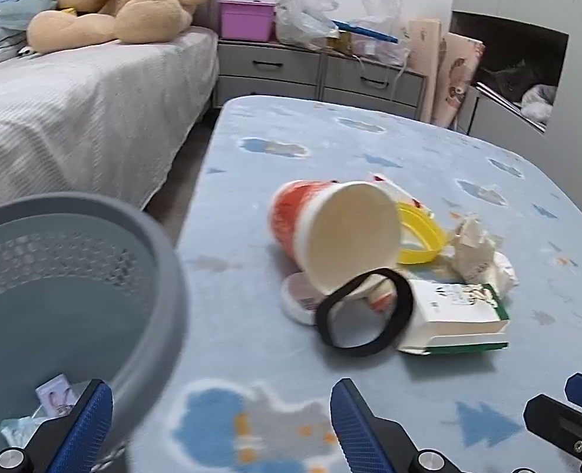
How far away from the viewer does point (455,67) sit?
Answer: About 153 centimeters
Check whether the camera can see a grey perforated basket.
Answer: Yep
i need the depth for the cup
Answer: About 21 centimeters
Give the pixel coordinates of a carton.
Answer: (455,315)
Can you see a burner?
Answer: Nope
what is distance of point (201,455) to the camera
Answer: About 14 centimeters
